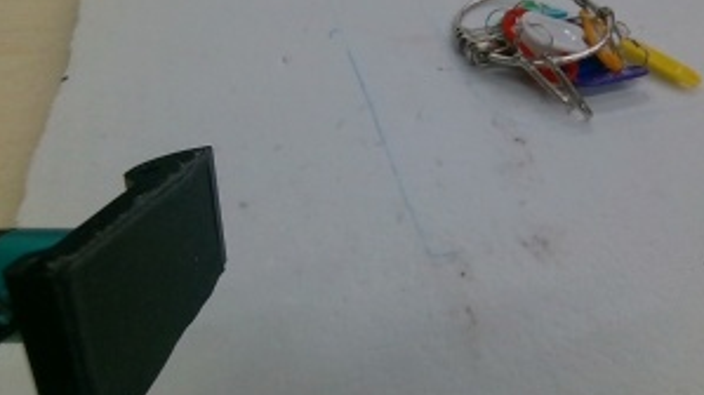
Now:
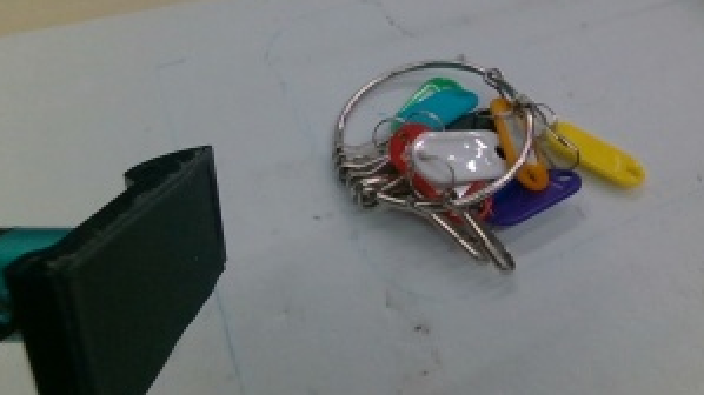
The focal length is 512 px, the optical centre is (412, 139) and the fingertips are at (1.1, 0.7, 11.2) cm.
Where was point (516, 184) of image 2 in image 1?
[596, 59]
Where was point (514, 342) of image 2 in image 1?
[590, 158]
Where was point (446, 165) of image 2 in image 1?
[547, 32]
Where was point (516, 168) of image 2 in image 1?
[598, 47]
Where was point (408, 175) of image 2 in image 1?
[515, 41]
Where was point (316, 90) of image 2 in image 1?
out of view
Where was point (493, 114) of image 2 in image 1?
[580, 18]
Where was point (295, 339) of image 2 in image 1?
[426, 132]
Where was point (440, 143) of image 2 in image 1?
[543, 20]
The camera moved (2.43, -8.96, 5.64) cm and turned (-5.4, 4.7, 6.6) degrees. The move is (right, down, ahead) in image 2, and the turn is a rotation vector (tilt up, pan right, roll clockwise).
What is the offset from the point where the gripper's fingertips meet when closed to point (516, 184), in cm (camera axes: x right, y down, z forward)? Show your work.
In image 1: (596, 59)
Lens distortion: small
Without the rotation = (596, 59) rotated by (5.4, -4.7, -6.6) degrees = (540, -7)
Disparity in y = -7 − 184 = -191 px
Pixels from centre = -7 − 139 = -146 px
Depth = (focal length × move down − pixels from centre × move ahead) / disparity = (512 × (-8.96) − (-146) × 5.64) / (-191) = (-4587.52 − (-823.44)) / (-191) = -3764.08 / (-191) = 19.7 cm
Right of the camera = (x − centre x) × depth / focal length = (516 − 412) × 19.7 / 512 = 4.0 cm
Down from the camera = (y − centre y) × depth / focal length = (184 − 139) × 19.7 / 512 = 1.7 cm
From the fingertips = (right, down, depth) − fingertips = (4.0, 1.7, 19.7) − (1.1, 0.7, 11.2) = (2.9, 1.0, 8.5) cm
Would the fingertips close on that exact spot? no
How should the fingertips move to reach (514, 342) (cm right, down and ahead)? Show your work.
In image 1: (590, 158)
Lens distortion: small
Without the rotation = (590, 158) rotated by (5.4, -4.7, -6.6) degrees = (543, 92)
Disparity in y = 92 − 342 = -250 px
Pixels from centre = 92 − 139 = -47 px
Depth = (focal length × move down − pixels from centre × move ahead) / disparity = (512 × (-8.96) − (-47) × 5.64) / (-250) = (-4587.52 − (-265.08)) / (-250) = -4322.44 / (-250) = 17.3 cm
Right of the camera = (x − centre x) × depth / focal length = (514 − 412) × 17.3 / 512 = 3.4 cm
Down from the camera = (y − centre y) × depth / focal length = (342 − 139) × 17.3 / 512 = 6.9 cm
From the fingertips = (right, down, depth) − fingertips = (3.4, 6.9, 17.3) − (1.1, 0.7, 11.2) = (2.3, 6.2, 6.1) cm
Would the fingertips close on that exact spot? no
